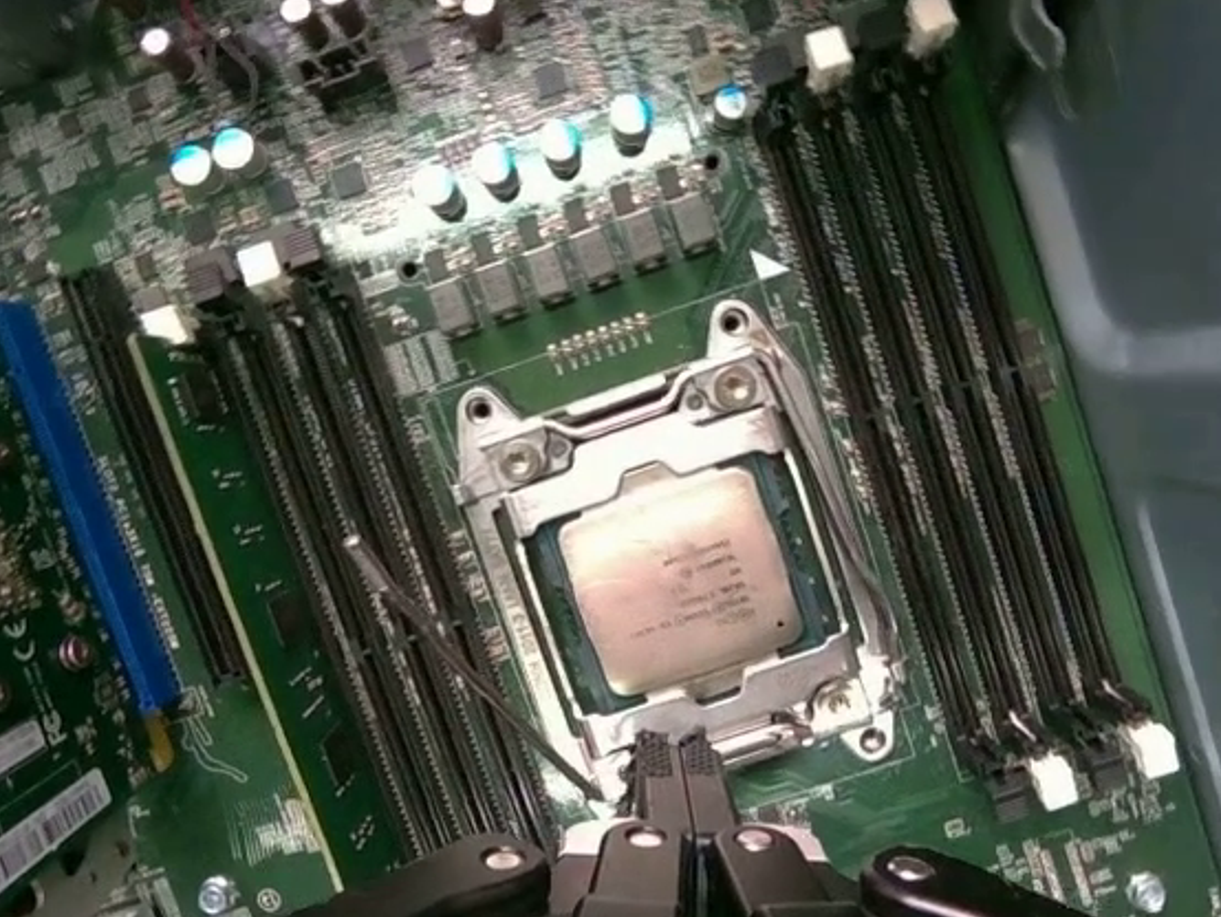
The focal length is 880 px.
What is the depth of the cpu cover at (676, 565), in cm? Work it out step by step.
Actual span ≈ 8.3 cm
Opposite edges: (623, 385), (737, 768)
Span in pixels = sqrt((737 - 623)^2 + (768 - 385)^2) = 400 px
Distance = focal length * actual span / span in pixels = 880 * 8.3 / 400 = 18.3 cm
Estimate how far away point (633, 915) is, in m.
0.094
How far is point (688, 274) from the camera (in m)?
0.180
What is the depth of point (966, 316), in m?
0.178
